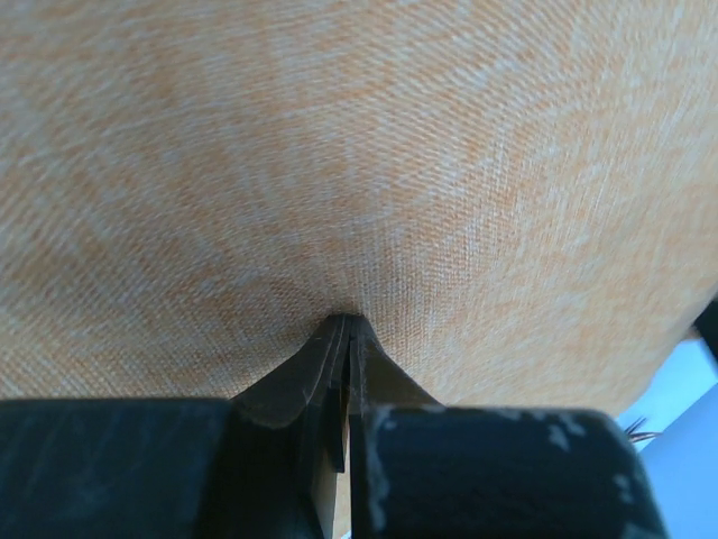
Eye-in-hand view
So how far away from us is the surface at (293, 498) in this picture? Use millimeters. Looks like 61 mm.
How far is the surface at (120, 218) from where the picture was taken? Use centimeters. About 9.3 cm from the camera.
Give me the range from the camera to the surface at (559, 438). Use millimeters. The camera is 32 mm from the surface at (559, 438).
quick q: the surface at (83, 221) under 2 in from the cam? no
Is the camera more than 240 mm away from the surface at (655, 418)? yes
